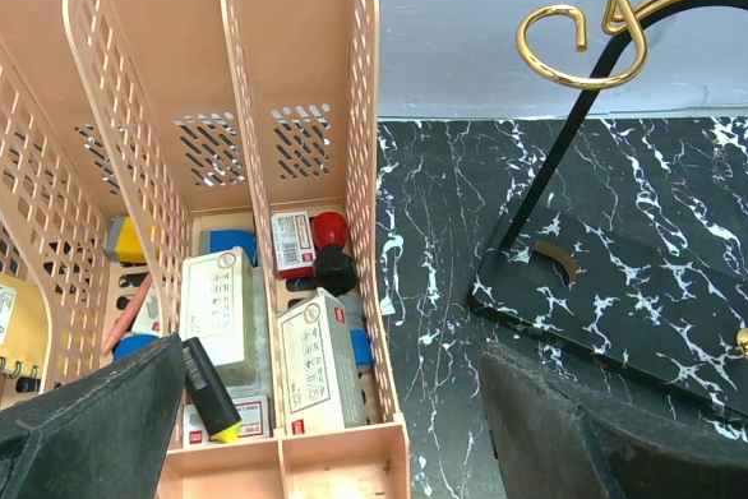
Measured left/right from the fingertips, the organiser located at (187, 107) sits 118 mm to the left.
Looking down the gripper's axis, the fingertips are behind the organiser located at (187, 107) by 284 mm.
